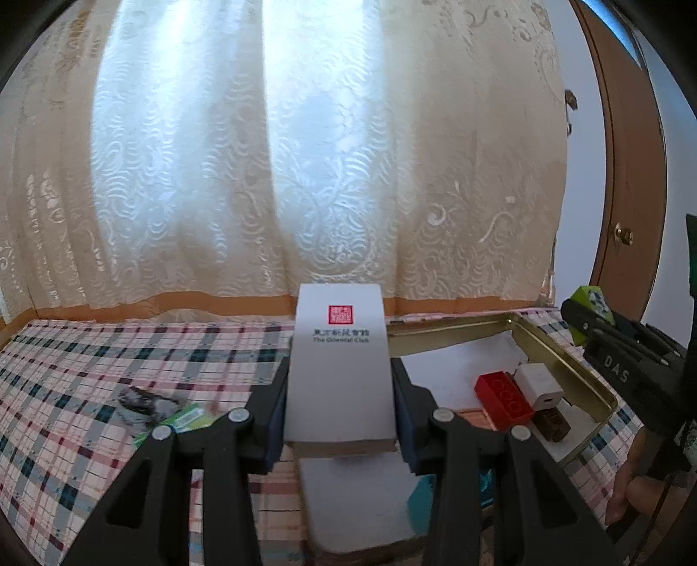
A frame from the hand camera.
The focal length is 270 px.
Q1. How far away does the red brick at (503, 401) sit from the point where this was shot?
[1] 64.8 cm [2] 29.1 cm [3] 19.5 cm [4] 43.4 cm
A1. 3

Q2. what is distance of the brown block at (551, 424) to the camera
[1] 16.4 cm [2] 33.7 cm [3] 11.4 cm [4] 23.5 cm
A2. 1

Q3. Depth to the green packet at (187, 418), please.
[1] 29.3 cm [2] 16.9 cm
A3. 2

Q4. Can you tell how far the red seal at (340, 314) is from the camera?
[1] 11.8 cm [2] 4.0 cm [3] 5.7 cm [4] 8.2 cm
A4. 1

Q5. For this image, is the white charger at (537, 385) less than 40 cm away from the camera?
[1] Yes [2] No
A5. 1

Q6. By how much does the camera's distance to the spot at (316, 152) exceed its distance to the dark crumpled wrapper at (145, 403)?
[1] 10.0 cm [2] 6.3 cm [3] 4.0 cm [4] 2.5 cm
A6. 1

